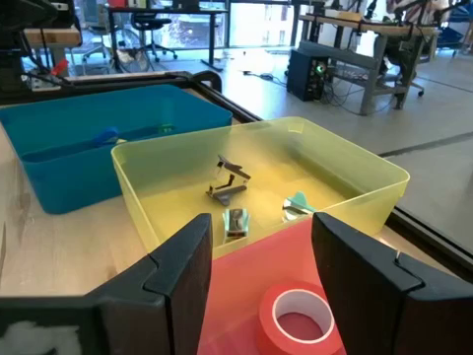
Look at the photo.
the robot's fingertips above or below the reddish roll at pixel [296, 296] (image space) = above
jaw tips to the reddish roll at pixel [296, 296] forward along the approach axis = 0.097 m
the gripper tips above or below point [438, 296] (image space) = above
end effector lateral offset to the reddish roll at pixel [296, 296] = right by 0.032 m
